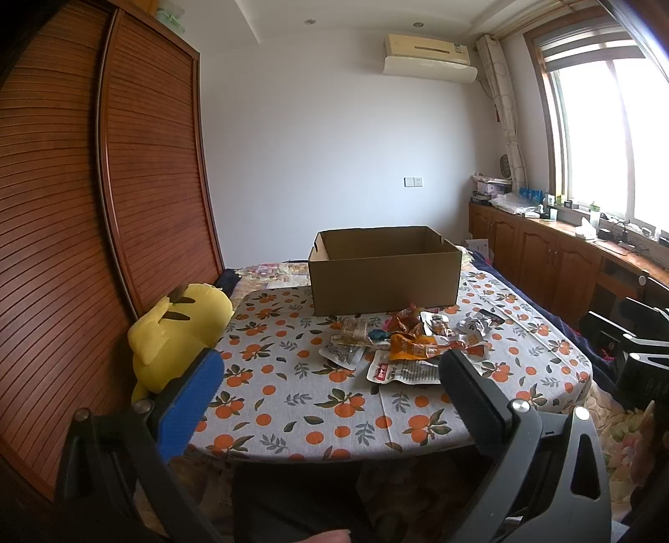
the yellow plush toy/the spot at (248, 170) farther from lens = the spot at (248, 170)
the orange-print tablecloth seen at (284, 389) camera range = 1.1 feet
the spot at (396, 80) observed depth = 5.7 feet
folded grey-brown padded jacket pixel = not in frame
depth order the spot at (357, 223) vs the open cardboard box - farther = the spot at (357, 223)
